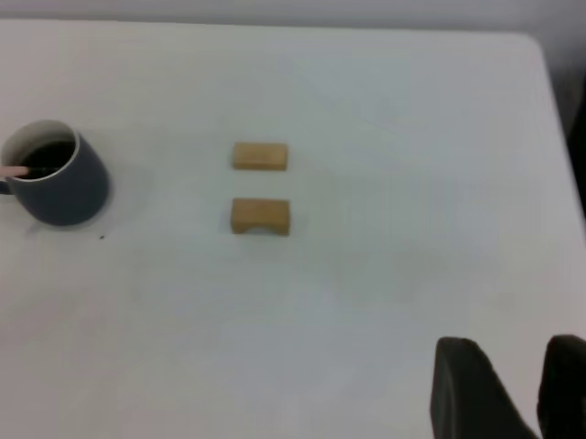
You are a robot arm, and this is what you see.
### Of the spot at <367, 180> and the spot at <118, 48>, which sits deeper in the scene?
The spot at <118, 48>

### Say which is nearer to the lens: the spot at <453, 69> or the spot at <513, 417>.
The spot at <513, 417>

### Now find how far the spot at <118, 48> is from the spot at <453, 69>.
42.9 centimetres

### Need depth of the spot at <121, 377> from the camera.
52.0 centimetres

### Say the depth of the spot at <230, 315>.
54.8 centimetres

